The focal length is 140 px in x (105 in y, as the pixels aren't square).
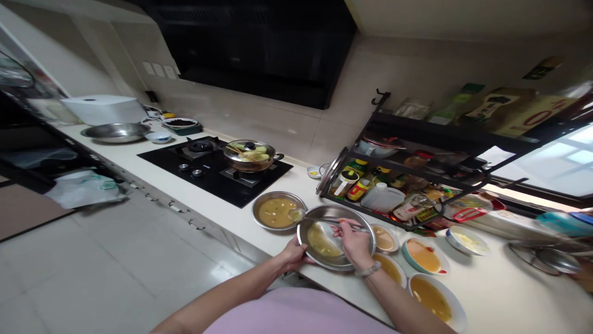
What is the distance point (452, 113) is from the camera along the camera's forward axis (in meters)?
0.431

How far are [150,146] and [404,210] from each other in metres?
1.424

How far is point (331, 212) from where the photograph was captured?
0.530m

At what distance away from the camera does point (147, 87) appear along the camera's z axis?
3.499ft

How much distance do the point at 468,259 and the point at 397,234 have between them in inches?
10.90

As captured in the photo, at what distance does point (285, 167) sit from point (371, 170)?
478mm

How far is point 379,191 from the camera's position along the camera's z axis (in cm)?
58.9

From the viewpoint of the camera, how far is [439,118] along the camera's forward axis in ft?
1.466

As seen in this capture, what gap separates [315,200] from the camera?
0.706 m

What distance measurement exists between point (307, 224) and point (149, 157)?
100.7cm

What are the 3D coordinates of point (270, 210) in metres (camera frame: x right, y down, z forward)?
(-0.099, 0.234, 0.585)

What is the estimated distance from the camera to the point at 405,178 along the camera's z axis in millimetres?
600

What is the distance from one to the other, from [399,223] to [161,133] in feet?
5.058

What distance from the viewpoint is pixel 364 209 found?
2.192 ft

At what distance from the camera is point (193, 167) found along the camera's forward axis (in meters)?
0.778

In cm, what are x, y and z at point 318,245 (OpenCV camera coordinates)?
(8.1, 35.9, 49.8)

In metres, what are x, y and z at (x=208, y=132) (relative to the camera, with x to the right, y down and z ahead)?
(-0.714, -0.384, 1.177)

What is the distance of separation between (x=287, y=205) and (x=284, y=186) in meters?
0.161
